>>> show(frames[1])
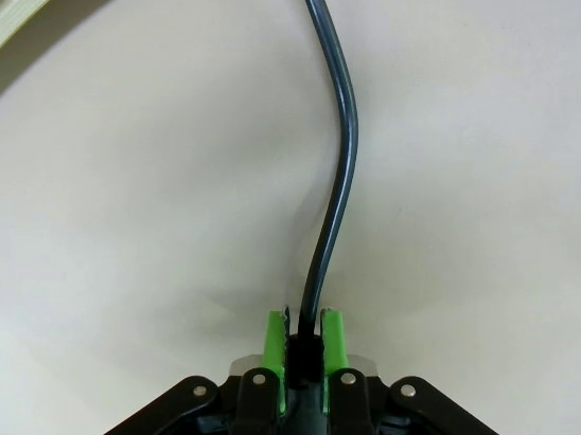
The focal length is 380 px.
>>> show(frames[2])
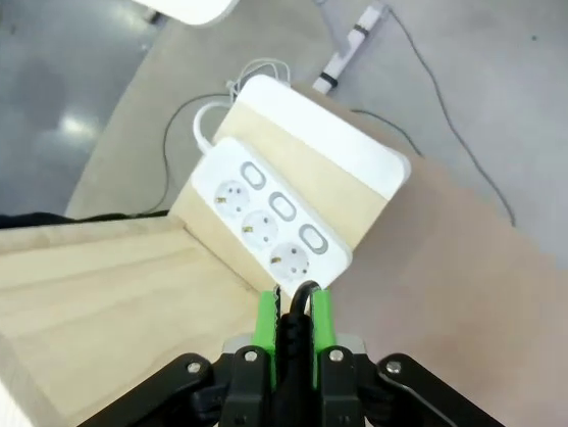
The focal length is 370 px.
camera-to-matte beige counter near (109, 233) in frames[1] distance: 165 mm
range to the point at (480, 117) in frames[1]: 135 mm
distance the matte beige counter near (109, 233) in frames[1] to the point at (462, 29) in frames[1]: 176 mm
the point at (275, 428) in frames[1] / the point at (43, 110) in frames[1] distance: 166 mm
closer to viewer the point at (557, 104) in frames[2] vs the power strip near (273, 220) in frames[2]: The power strip near (273, 220) in frames[2]
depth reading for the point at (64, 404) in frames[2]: 140 mm
